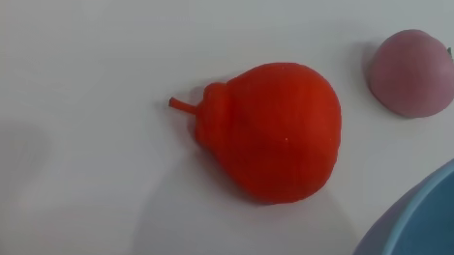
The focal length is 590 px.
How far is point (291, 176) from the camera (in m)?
0.329
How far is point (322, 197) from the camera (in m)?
0.378
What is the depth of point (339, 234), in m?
0.368
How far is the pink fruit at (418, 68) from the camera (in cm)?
41.4
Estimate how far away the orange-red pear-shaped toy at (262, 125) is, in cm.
34.3
